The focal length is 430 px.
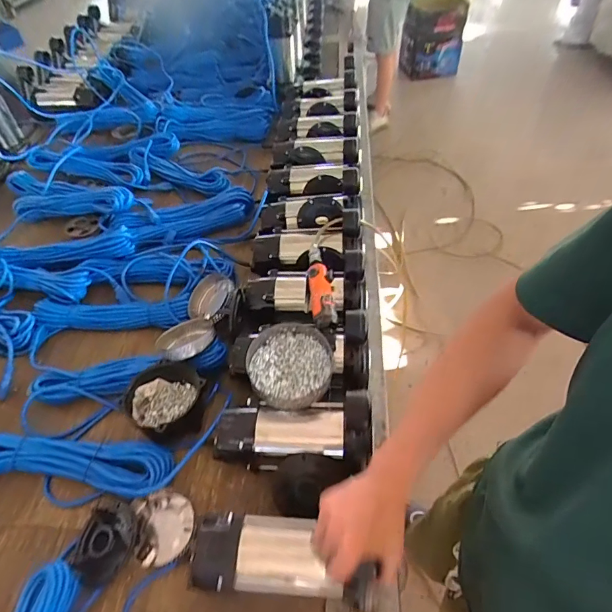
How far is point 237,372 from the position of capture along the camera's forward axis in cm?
72.9

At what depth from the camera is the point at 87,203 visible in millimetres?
1114

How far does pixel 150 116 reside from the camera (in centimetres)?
145.5

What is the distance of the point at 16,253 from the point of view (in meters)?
0.990

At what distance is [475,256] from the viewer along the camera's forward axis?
93.71 inches

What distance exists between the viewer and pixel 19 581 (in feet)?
1.948

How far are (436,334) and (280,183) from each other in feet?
3.873

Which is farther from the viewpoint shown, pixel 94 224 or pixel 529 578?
pixel 94 224

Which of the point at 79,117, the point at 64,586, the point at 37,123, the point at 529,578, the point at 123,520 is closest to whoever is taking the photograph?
the point at 529,578

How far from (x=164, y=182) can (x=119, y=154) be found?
16.8 cm

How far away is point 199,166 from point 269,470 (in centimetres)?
102.2

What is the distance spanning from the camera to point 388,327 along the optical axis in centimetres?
203.3

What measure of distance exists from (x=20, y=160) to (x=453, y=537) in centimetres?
148.6

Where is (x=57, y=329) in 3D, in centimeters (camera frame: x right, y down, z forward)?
(-51.6, 5.0, 88.4)

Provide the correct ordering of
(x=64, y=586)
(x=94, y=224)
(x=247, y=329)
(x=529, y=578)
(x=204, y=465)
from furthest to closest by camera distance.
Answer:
(x=94, y=224)
(x=247, y=329)
(x=204, y=465)
(x=64, y=586)
(x=529, y=578)

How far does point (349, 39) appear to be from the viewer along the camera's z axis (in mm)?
2200

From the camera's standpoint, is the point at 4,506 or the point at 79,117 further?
the point at 79,117

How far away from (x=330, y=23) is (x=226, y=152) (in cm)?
128.6

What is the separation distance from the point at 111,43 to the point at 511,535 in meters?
2.267

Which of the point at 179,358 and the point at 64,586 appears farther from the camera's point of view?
the point at 179,358

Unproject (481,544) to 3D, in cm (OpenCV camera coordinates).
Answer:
(19.1, 26.0, 45.6)

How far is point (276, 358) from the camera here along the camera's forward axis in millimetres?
700

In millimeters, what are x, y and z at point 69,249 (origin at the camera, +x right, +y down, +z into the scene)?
(-552, -129, 1006)
